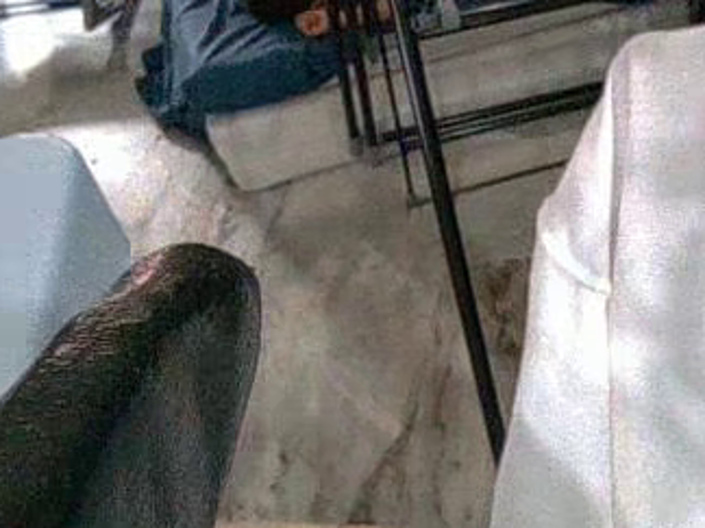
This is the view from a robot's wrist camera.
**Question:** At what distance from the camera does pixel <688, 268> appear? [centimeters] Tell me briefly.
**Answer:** Close to 31.6 cm.

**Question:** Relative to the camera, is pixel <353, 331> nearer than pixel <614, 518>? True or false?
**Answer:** False

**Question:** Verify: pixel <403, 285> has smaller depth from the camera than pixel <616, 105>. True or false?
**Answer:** False

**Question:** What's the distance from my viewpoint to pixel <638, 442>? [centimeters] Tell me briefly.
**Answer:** 32.8 cm.

